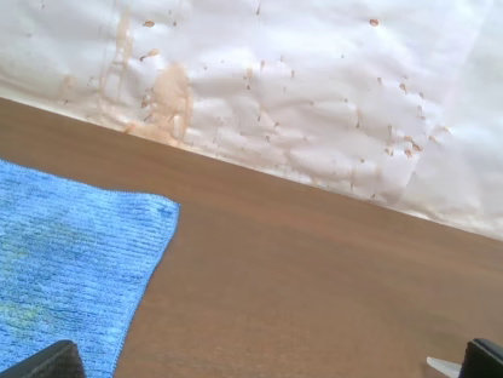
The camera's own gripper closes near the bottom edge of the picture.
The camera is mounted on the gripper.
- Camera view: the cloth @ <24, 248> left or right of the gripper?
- For the cloth @ <24, 248>, it's left.
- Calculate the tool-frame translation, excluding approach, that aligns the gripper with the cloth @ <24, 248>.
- You'd move 21.8 centimeters to the left and 9.8 centimeters down.
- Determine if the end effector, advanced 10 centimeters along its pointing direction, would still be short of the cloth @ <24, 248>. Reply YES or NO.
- YES
